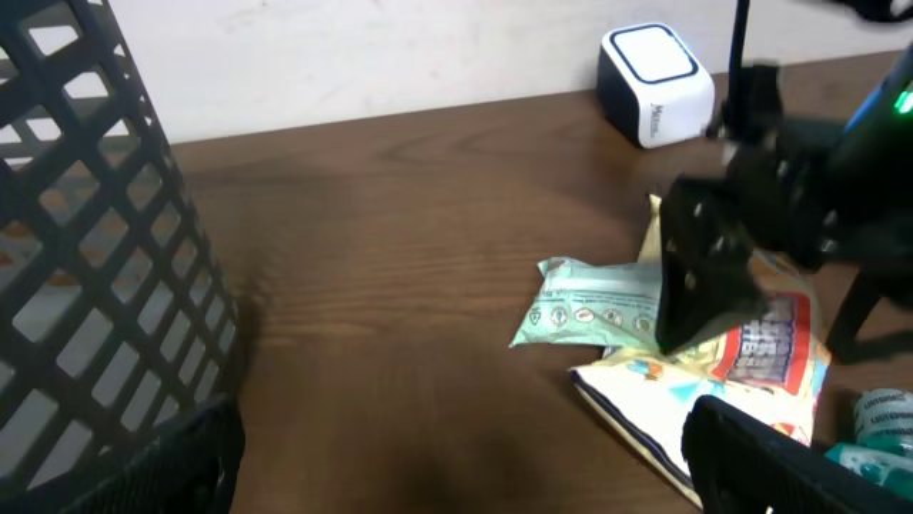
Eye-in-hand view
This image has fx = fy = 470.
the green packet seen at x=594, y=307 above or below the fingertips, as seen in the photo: Above.
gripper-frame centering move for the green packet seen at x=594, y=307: Right: 3 inches, then down: 3 inches.
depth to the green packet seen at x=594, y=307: 11 inches.
